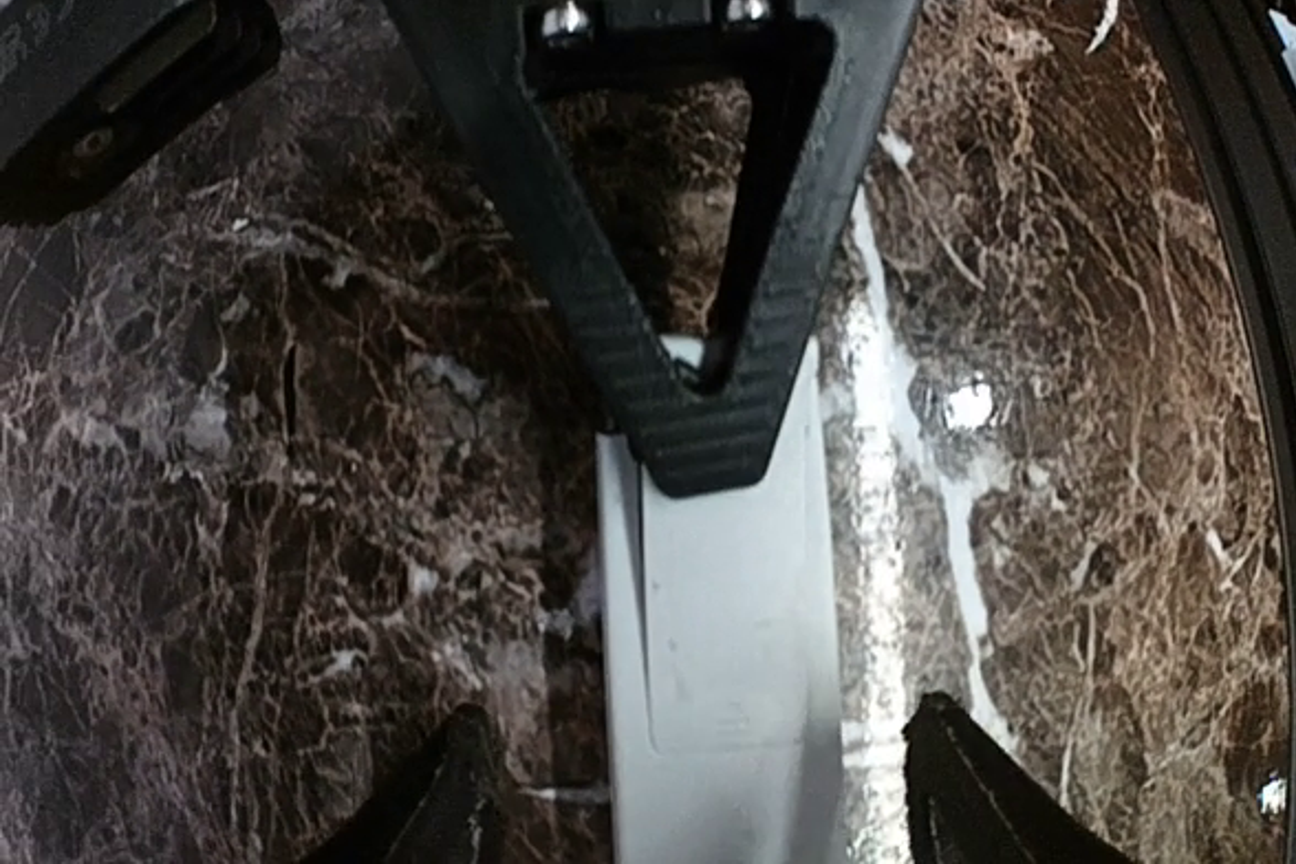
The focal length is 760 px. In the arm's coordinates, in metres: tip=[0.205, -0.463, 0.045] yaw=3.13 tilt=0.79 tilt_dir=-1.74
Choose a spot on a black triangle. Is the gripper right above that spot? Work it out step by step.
Black triangle: pixel (684, 206)
Going straight down, the gripper lands at: (695, 729)
Offset right in the picture ≈ 0.002 m
Offset up in the picture ≈ 0.097 m
Picture right, in the arm's axes = (cos(yaw), sin(yaw)) = (cos(3.13), sin(3.13)) = (-1.000, 0.012)
Picture up, in the arm's axes = (-sin(yaw), cos(yaw)) = (-0.012, -1.000)
Move = offset right · picture right + offset up · picture up = 0.002 · (-1.000, 0.012) + 0.097 · (-0.012, -1.000) = (-0.003, -0.097) m
New position = tip + move = (0.205, -0.463) + (-0.003, -0.097) = (0.202, -0.560) m
Distance to move = √((-0.003)² + (-0.097)²) = 0.097 m
Lined up (within 0.02 m)? 0.097 ≥ 0.02, so no
